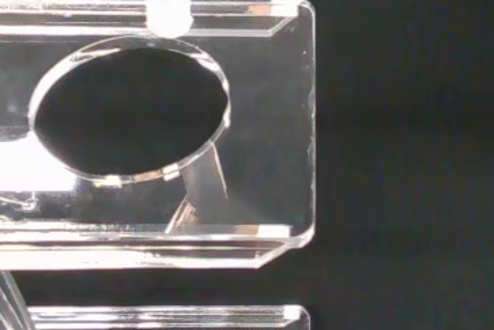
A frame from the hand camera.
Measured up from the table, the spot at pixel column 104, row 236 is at 18.3 centimeters.
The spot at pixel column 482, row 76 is 0.0 centimeters above the table.
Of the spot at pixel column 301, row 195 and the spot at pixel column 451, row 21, the spot at pixel column 451, row 21 is lower.
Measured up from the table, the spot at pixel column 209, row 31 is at 18.8 centimeters.
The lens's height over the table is 32.8 centimeters.
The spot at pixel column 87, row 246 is 18.1 centimeters above the table.
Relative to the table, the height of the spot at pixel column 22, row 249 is 18.0 centimeters.
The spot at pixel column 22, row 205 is 18.3 centimeters above the table.
